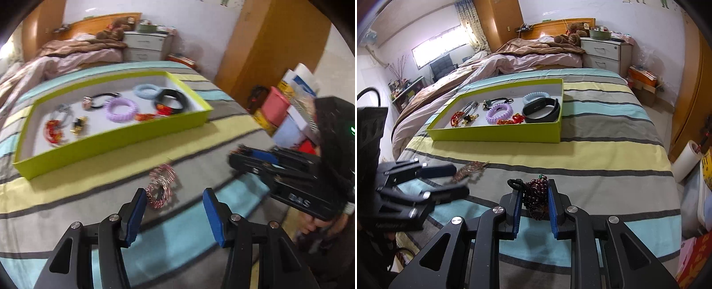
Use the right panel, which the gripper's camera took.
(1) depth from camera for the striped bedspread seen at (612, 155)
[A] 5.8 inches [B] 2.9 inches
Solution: A
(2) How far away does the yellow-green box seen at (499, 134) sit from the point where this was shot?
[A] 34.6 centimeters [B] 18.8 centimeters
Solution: B
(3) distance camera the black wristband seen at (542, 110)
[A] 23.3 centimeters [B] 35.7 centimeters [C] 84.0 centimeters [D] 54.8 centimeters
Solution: A
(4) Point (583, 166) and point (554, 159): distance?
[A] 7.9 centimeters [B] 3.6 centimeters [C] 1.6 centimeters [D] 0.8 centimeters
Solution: B
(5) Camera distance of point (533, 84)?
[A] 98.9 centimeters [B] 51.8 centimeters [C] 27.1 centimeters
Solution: C
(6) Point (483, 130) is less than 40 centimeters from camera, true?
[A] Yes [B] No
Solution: A
